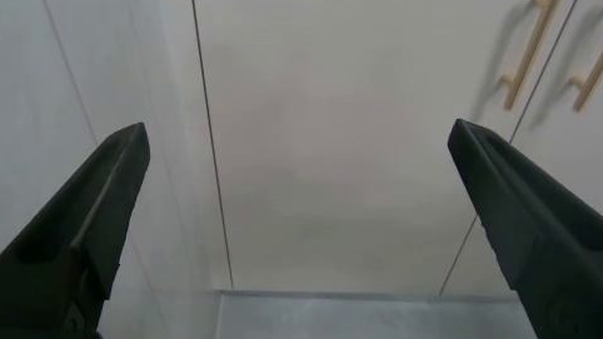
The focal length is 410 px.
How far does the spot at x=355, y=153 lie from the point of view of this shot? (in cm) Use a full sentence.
The camera is separated from the spot at x=355, y=153 by 51.6cm.
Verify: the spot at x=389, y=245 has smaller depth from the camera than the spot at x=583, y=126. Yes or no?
No.
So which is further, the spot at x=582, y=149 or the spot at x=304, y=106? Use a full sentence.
As for the spot at x=582, y=149 and the spot at x=304, y=106, the farther away is the spot at x=582, y=149.
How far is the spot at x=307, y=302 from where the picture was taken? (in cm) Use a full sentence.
The z-distance from the camera to the spot at x=307, y=302 is 87.3cm.
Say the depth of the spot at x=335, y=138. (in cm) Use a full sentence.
Relative to the camera, the spot at x=335, y=138 sits at a depth of 49.6cm.
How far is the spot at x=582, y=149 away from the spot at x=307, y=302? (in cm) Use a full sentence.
The 3D distance between the spot at x=582, y=149 and the spot at x=307, y=302 comes to 56.9cm.
